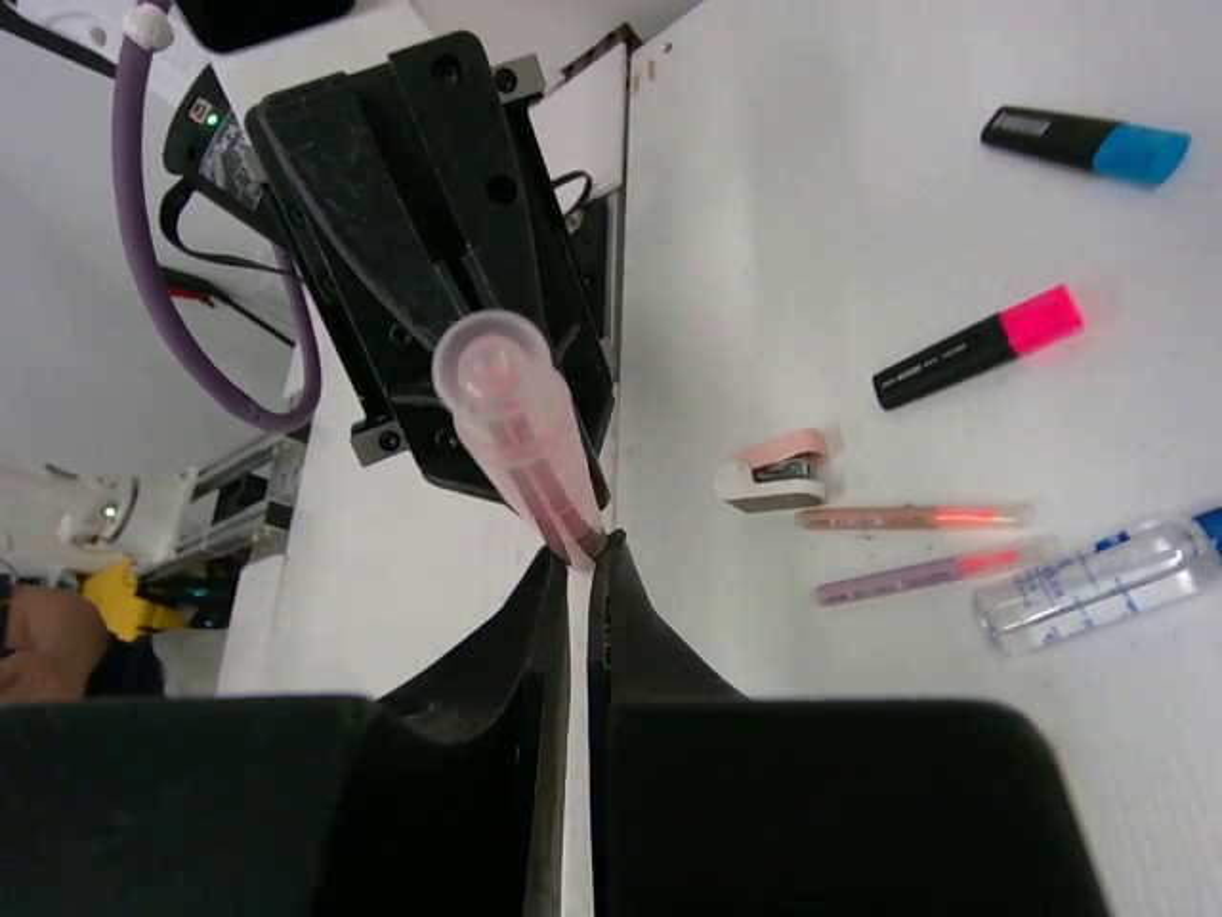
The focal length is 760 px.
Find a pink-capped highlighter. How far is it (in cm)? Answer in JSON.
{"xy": [1028, 325], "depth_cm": 37.6}
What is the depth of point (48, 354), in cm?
136.8
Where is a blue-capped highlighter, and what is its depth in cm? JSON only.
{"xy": [1121, 151], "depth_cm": 37.2}
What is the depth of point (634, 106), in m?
0.707
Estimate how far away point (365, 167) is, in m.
0.171
